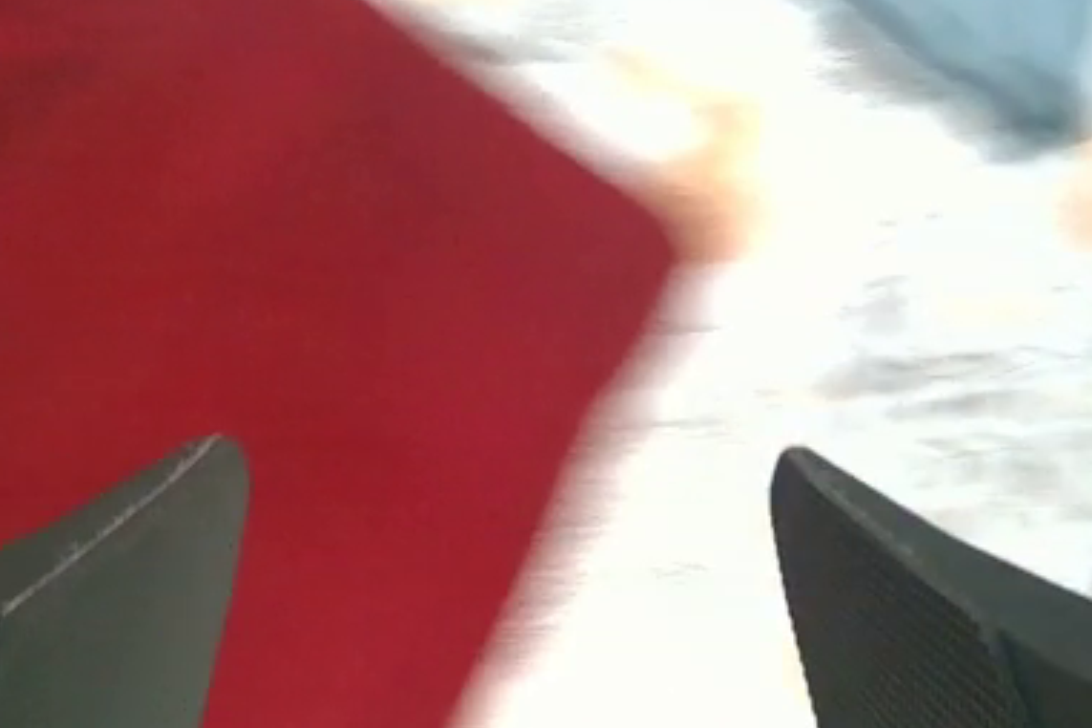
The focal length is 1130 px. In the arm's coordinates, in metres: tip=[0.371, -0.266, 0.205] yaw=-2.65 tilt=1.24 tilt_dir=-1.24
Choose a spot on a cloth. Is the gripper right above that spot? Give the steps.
Cloth: pixel (30, 176)
Spot straight below the gripper: (218, 591)
Gap right in the image ≈ -0.063 m
Gap up in the image ≈ 0.111 m
Image right, in the arm's axes = (cos(yaw), sin(yaw)) = (cos(-2.65), sin(-2.65)) = (-0.882, -0.472)
Image up, in the arm's axes = (-sin(yaw), cos(yaw)) = (0.472, -0.882)
Move = gap right * image right + gap up * image up = -0.063 * (-0.882, -0.472) + 0.111 * (0.472, -0.882) = (0.108, -0.068) m
Target = tip + move = (0.371, -0.266) + (0.108, -0.068) = (0.479, -0.334) m
Length of the move = sqrt(0.108^2 + (-0.068)^2) = 0.128 m
Lined up (within 0.02 m)? 0.128 >= 0.02, so no
